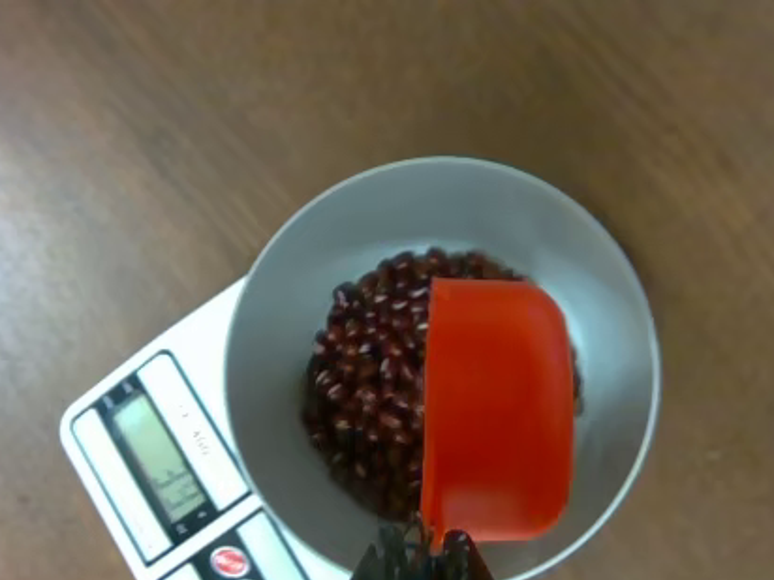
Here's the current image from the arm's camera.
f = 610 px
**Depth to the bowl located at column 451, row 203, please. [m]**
0.191 metres

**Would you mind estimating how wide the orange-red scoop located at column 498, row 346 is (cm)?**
2.6 centimetres

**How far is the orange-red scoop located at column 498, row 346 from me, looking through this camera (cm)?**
11.0 centimetres

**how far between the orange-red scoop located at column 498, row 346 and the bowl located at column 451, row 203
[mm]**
92 millimetres

